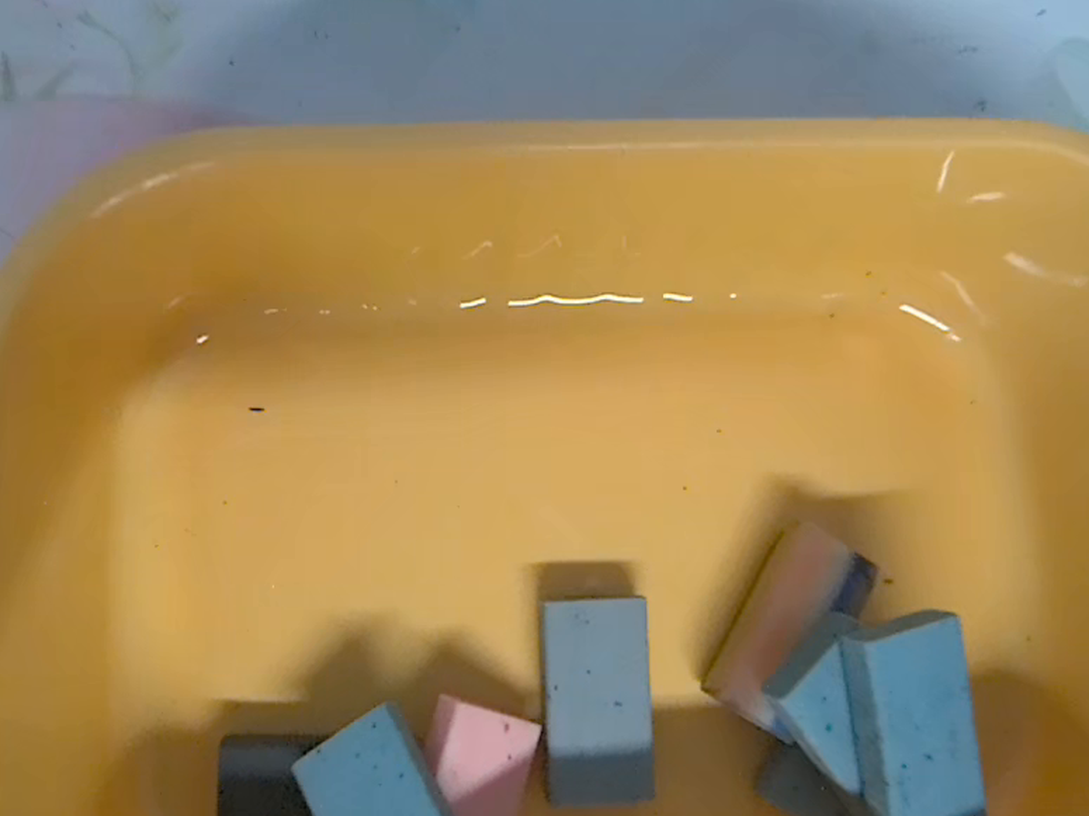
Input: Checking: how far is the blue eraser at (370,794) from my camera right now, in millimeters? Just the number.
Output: 195
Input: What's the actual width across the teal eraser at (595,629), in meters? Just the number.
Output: 0.024
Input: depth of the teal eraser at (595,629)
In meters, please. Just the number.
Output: 0.215
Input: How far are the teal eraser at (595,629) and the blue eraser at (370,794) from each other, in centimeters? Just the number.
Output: 5.9
